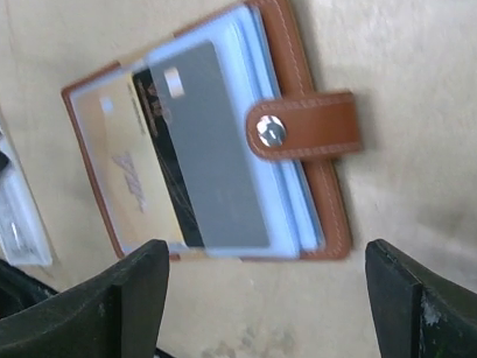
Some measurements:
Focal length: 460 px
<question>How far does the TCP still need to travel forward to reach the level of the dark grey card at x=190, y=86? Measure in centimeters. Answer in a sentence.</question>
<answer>Only counting the approach direction, the dark grey card at x=190, y=86 is forward of the fingertip plane by 7.2 centimeters.</answer>
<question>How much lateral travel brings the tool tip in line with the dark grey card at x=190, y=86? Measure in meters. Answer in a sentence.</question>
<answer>To line the gripper up with the dark grey card at x=190, y=86, it needs to move 0.031 meters left.</answer>
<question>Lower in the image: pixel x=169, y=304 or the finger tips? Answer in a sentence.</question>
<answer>In the image, pixel x=169, y=304 appears lower than the finger tips.</answer>
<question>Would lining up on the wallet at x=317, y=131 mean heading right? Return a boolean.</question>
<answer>true</answer>
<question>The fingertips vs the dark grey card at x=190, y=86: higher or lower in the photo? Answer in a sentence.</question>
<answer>The fingertips are lower in the photo.</answer>
